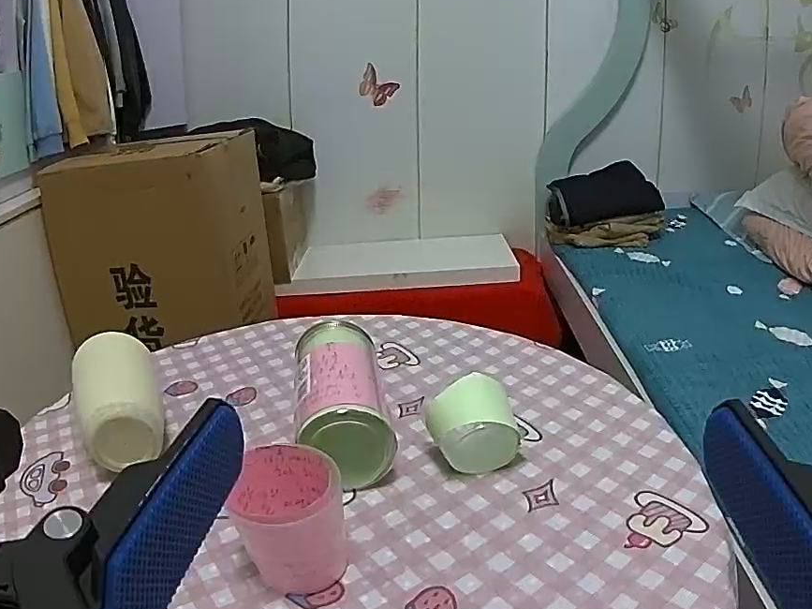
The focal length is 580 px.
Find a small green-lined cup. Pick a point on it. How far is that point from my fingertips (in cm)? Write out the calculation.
Where the fingertips would meet: pixel (474, 403), depth ≈ 12.9 cm
Small green-lined cup: pixel (471, 422), depth ≈ 36.4 cm
Forward = object depth − fingertip depth = 36.4 − 12.9 = 23.5 cm
Right of the fingertips ≈ 0.0 cm
Down from the fingertips ≈ 7.9 cm
Distance = √(forward² + right² + down²) = √(23.5² + 0.0² + 7.9²) = 24.8 cm
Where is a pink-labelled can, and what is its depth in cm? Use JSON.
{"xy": [341, 405], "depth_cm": 35.1}
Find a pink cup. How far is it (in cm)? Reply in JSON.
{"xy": [284, 502], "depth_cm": 27.0}
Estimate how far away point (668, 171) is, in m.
1.886
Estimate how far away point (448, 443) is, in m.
0.368
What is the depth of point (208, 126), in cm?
168.7
